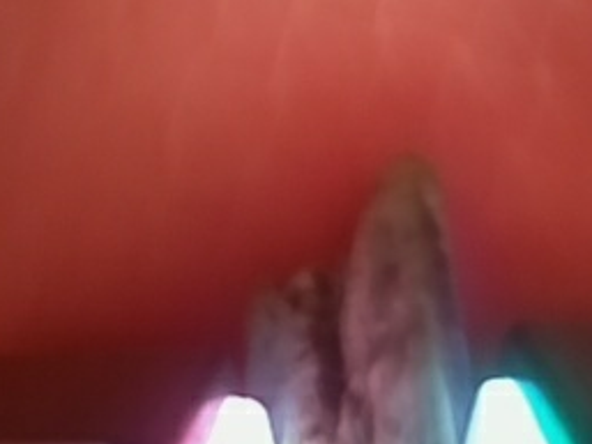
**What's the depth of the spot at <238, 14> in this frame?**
8.7cm

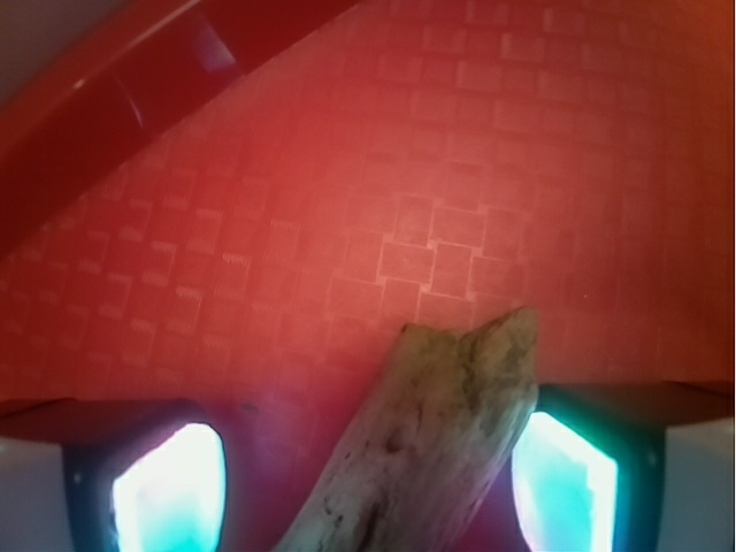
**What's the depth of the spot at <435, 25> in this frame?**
10.1cm

